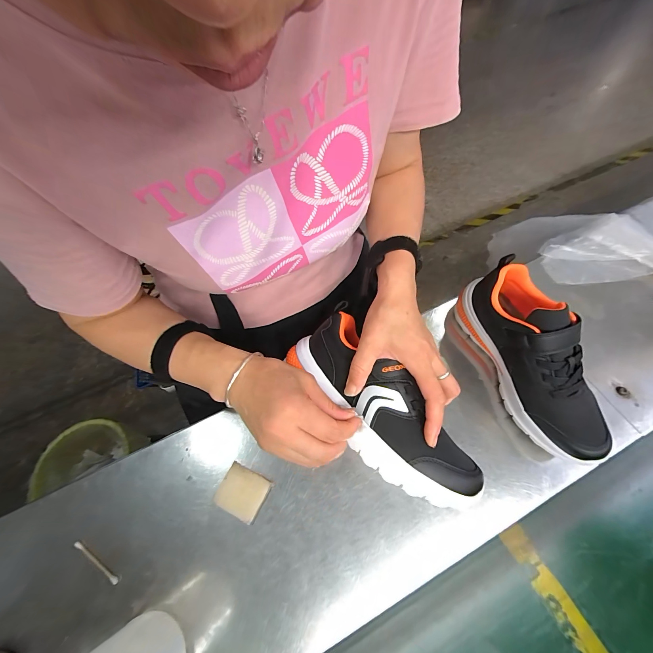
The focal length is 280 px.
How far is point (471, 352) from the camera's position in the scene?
1.391 feet

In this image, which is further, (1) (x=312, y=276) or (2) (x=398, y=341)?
(1) (x=312, y=276)

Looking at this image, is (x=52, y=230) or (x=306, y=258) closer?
(x=52, y=230)

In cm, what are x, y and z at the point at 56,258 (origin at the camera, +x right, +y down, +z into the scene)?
(-20.4, -5.1, 21.1)

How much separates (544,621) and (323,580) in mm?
238

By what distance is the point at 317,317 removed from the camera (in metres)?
0.426

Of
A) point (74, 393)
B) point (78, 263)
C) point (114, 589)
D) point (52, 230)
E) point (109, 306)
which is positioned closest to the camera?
point (52, 230)

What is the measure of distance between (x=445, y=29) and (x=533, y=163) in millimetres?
2234

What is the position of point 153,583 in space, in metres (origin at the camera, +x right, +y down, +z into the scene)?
(-0.185, 0.275, 0.298)

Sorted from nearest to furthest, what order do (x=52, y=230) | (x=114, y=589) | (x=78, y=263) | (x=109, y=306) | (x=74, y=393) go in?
(x=52, y=230) < (x=78, y=263) < (x=109, y=306) < (x=114, y=589) < (x=74, y=393)

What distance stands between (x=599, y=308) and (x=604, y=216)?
0.213 metres

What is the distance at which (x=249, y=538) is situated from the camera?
0.313 m

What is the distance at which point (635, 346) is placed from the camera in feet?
1.329

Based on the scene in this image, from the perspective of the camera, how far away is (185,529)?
12.80 inches

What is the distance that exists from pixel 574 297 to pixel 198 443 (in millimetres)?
598

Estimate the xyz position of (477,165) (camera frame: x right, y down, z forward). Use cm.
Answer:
(97.1, -103.5, 179.0)

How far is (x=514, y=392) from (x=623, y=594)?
9.21 inches

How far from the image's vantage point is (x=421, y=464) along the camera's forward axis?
0.854 feet

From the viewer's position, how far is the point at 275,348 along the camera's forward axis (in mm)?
436

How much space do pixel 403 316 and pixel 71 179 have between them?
0.270m

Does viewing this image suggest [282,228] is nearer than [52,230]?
No

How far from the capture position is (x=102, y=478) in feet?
1.149

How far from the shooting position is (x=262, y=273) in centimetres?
31.5
